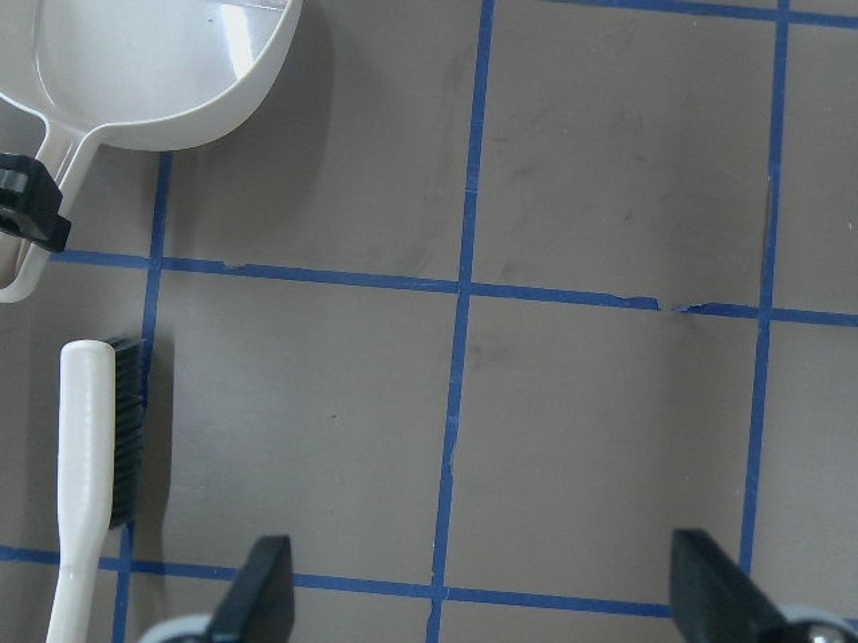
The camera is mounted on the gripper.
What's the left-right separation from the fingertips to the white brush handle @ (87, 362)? left by 25 centimeters
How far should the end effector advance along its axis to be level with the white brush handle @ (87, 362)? 28 centimeters
